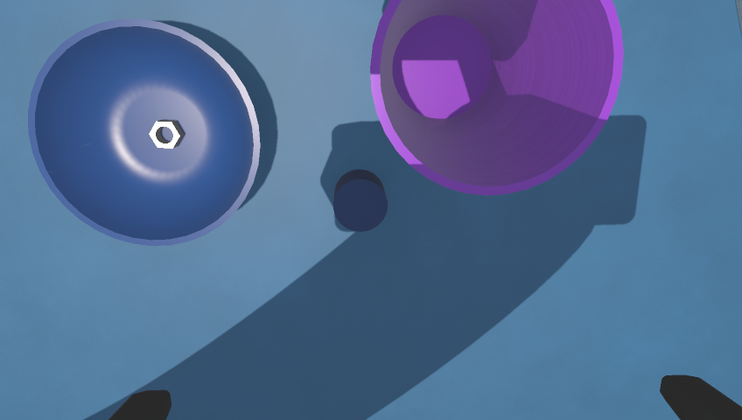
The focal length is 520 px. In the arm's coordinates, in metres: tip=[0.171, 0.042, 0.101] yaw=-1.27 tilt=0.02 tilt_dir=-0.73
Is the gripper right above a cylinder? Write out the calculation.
Cylinder: at (360, 200)
Where the gripper would land: (376, 195)
Offset right in the picture ≈ -0.007 m
Offset up in the picture ≈ -0.003 m
Picture right, in the arm's axes = (cos(yaw), sin(yaw)) = (cos(-1.27), sin(-1.27)) = (0.296, -0.955)
Picture up, in the arm's axes = (-sin(yaw), cos(yaw)) = (0.955, 0.296)
Move = offset right × picture right + offset up × picture up = -0.007 × (0.296, -0.955) + (-0.003) × (0.955, 0.296) = (-0.005, 0.006) m
New position = tip + move = (0.171, 0.042) + (-0.005, 0.006) = (0.166, 0.048) m
Distance to move = √((-0.005)² + 0.006²) = 0.008 m
Lined up (within 0.02 m)? 0.008 < 0.02, so yes
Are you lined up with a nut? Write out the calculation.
Nut: at (160, 140)
Where the gripper would land: (376, 195)
Offset right in the picture ≈ -0.105 m
Offset up in the picture ≈ 0.026 m
Picture right, in the arm's axes = (cos(yaw), sin(yaw)) = (cos(-1.27), sin(-1.27)) = (0.296, -0.955)
Picture up, in the arm's axes = (-sin(yaw), cos(yaw)) = (0.955, 0.296)
Move = offset right × picture right + offset up × picture up = -0.105 × (0.296, -0.955) + 0.026 × (0.955, 0.296) = (-0.006, 0.108) m
New position = tip + move = (0.171, 0.042) + (-0.006, 0.108) = (0.165, 0.150) m
Distance to move = √((-0.006)² + 0.108²) = 0.108 m
Lined up (within 0.02 m)? 0.108 ≥ 0.02, so no
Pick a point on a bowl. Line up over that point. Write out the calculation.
Bowl: at (115, 119)
Where the gripper would land: (376, 195)
Offset right in the picture ≈ -0.127 m
Offset up in the picture ≈ 0.036 m
Picture right, in the arm's axes = (cos(yaw), sin(yaw)) = (cos(-1.27), sin(-1.27)) = (0.296, -0.955)
Picture up, in the arm's axes = (-sin(yaw), cos(yaw)) = (0.955, 0.296)
Move = offset right × picture right + offset up × picture up = -0.127 × (0.296, -0.955) + 0.036 × (0.955, 0.296) = (-0.003, 0.132) m
New position = tip + move = (0.171, 0.042) + (-0.003, 0.132) = (0.168, 0.174) m
Distance to move = √((-0.003)² + 0.132²) = 0.132 m
Lined up already (within 0.02 m)? 0.132 ≥ 0.02, so no
